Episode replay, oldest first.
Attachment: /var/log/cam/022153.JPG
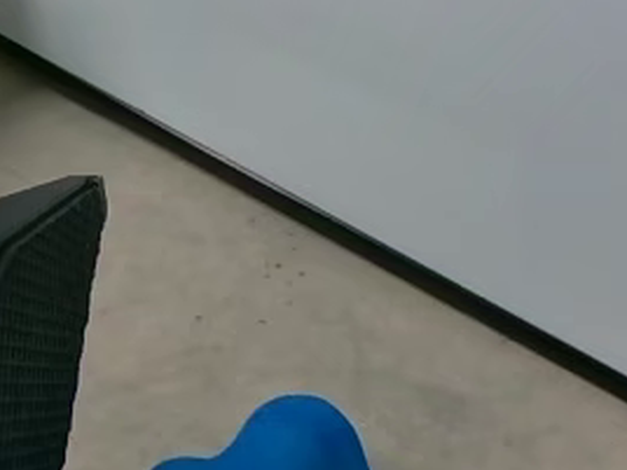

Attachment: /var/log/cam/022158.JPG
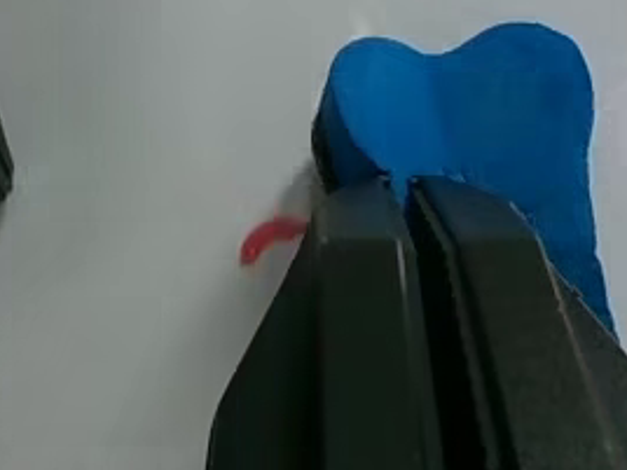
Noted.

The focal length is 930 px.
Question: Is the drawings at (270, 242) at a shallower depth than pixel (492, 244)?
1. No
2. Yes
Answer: 1.

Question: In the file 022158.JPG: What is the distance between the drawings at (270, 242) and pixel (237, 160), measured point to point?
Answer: 13 millimeters

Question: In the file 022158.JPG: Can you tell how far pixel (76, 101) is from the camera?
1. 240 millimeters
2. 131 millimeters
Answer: 2.

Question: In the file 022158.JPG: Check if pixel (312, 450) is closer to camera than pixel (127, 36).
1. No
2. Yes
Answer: 2.

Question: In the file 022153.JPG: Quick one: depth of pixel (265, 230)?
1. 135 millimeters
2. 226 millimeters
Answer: 2.

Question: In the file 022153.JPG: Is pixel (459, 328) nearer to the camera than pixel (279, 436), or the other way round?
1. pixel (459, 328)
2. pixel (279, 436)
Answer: 2.

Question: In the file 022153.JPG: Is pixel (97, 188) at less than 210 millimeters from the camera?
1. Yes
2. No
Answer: 1.

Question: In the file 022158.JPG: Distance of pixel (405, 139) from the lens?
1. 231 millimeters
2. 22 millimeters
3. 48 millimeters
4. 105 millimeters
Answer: 4.

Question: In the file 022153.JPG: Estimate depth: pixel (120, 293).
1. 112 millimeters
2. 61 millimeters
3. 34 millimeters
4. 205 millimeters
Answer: 4.

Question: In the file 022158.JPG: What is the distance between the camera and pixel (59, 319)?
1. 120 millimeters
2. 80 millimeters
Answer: 1.

